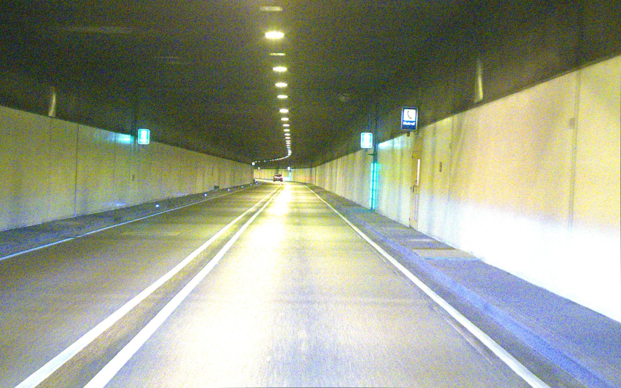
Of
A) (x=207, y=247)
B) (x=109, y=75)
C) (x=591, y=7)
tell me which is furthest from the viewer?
(x=109, y=75)

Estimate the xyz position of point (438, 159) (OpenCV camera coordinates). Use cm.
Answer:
(312, -74, 2661)

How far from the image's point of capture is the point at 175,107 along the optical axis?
176 feet

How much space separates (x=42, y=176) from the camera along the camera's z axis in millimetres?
26958

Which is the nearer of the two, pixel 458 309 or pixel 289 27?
pixel 458 309

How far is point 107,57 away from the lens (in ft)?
107

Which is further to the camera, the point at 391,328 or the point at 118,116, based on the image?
the point at 118,116

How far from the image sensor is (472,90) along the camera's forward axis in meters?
21.5

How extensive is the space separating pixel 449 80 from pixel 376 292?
11204 mm

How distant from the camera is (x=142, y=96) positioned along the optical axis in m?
42.9

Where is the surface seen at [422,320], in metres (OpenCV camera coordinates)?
(1.21, 1.37, 11.73)

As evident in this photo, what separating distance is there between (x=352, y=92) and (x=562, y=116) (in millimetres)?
35102

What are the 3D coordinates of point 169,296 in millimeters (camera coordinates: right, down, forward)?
(-1735, 1315, 13833)

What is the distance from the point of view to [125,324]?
11174 millimetres

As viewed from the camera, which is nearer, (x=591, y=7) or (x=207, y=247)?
(x=591, y=7)

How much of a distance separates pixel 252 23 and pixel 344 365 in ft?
55.3

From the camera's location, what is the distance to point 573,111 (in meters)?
13.2

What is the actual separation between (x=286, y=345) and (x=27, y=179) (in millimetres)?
16873

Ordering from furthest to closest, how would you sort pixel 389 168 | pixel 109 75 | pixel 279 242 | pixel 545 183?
pixel 389 168 → pixel 109 75 → pixel 279 242 → pixel 545 183

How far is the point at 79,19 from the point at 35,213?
485 cm

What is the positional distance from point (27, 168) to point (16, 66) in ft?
8.12

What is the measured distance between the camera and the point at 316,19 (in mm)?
22875

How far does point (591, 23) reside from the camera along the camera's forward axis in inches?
494
